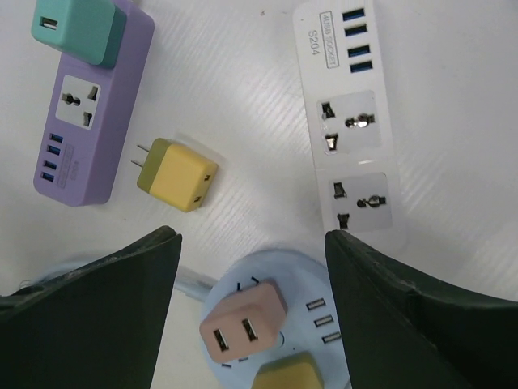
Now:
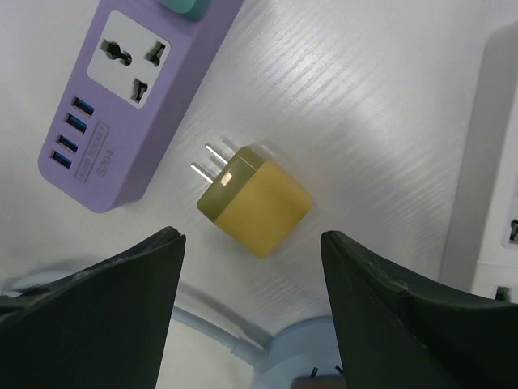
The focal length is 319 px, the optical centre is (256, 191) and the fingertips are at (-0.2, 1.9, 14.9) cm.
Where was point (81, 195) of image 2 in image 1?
[63, 197]
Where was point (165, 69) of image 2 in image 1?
[100, 101]
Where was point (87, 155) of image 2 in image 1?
[62, 168]
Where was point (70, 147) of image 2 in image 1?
[52, 167]
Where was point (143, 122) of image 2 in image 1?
[93, 138]
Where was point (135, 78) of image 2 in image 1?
[84, 111]
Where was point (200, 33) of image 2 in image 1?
[116, 74]
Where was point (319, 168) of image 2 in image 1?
[218, 144]
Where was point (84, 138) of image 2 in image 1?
[59, 158]
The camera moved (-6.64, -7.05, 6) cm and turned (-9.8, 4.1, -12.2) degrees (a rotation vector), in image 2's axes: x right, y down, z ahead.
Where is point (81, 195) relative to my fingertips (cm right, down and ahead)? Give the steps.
In image 1: (63, 197)
Lens distortion: small
Corrected for the turn = (63, 197) rotated by (9.8, -4.1, 12.2) degrees = (35, 95)
Disparity in y = 95 - 195 = -100 px
Pixels from centre = 95 - 191 = -96 px
Depth = (focal length * move down - pixels from centre * move ahead) / disparity = (319 * (-7.05) - (-96) * 6) / (-100) = (-2248.95 - (-576)) / (-100) = -1672.95 / (-100) = 16.7 cm
Right of the camera = (x - centre x) * depth / focal length = (81 - 256) * 16.7 / 319 = -9.2 cm
Down from the camera = (y - centre y) * depth / focal length = (195 - 191) * 16.7 / 319 = 0.2 cm
From the fingertips = (right, down, depth) - fingertips = (-9.2, 0.2, 16.7) - (-0.2, 1.9, 14.9) = (-9.0, -1.7, 1.8) cm
Between the fingers? no
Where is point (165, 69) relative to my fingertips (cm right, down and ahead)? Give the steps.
In image 1: (100, 101)
Lens distortion: small
Corrected for the turn = (100, 101) rotated by (9.8, -4.1, 12.2) degrees = (89, -4)
Disparity in x = 89 - 165 = -76 px
Pixels from centre = 89 - 256 = -167 px
Depth = (focal length * move right - pixels from centre * move ahead) / disparity = (319 * (-6.64) - (-167) * 6) / (-76) = (-2118.16 - (-1002)) / (-76) = -1116.16 / (-76) = 14.7 cm
Right of the camera = (x - centre x) * depth / focal length = (165 - 256) * 14.7 / 319 = -4.2 cm
Down from the camera = (y - centre y) * depth / focal length = (69 - 191) * 14.7 / 319 = -5.6 cm
From the fingertips = (right, down, depth) - fingertips = (-4.2, -5.6, 14.7) - (-0.2, 1.9, 14.9) = (-4.0, -7.5, -0.2) cm
Between the fingers? no
